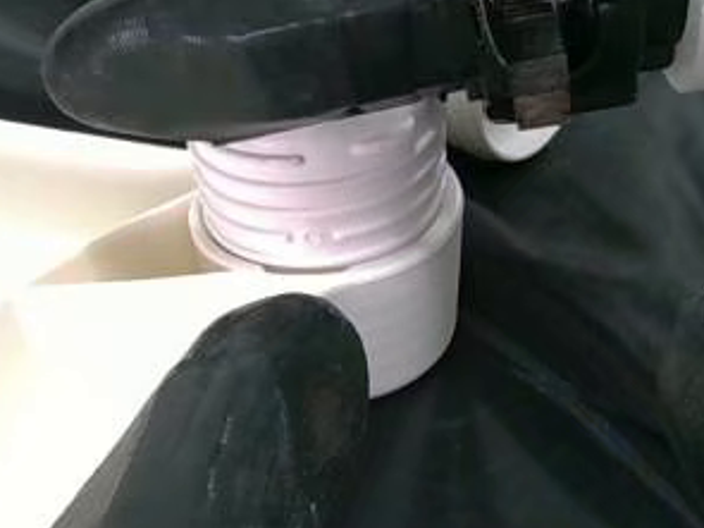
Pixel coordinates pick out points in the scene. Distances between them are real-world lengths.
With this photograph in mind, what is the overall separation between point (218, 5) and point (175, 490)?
8.8cm

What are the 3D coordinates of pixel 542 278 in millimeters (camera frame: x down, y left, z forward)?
(3, -45, 228)

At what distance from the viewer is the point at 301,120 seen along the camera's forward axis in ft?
0.47

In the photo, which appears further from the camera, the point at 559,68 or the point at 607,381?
the point at 607,381

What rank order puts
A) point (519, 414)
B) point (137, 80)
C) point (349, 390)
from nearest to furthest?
point (349, 390), point (137, 80), point (519, 414)

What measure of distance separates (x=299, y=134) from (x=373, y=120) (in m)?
0.01

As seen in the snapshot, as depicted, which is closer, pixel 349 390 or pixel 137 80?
pixel 349 390

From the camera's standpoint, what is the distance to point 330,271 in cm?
18.1

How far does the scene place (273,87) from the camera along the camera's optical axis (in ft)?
0.46

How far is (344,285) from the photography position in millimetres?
180

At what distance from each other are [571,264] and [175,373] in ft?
0.54

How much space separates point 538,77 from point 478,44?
0.44 inches

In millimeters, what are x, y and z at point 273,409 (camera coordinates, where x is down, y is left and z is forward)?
(11, 6, 74)

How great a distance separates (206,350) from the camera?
0.08m

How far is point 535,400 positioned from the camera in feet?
0.70

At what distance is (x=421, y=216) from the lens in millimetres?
184

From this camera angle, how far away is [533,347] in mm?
225

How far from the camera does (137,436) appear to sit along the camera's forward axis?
0.231 feet

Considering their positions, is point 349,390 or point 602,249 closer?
point 349,390

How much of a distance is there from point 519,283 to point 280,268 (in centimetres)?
7.2

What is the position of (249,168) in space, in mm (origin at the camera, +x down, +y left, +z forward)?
(-16, 17, 166)

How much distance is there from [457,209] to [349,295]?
0.100 ft

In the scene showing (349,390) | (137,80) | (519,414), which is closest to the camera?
(349,390)
